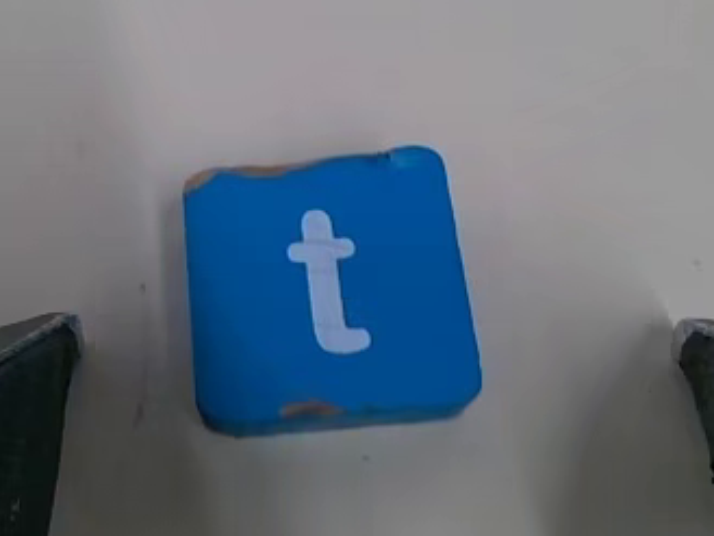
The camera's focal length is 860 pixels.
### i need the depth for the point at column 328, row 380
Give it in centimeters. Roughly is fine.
About 9 cm from the camera.

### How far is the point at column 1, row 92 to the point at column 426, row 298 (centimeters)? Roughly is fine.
Looks like 6 cm.

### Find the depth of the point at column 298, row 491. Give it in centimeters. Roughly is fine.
10 cm from the camera.

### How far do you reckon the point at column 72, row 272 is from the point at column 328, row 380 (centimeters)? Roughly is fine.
About 4 cm.

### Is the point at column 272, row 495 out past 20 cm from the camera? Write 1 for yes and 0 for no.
0

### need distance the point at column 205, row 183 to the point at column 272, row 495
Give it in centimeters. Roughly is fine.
I'd say 4 cm.

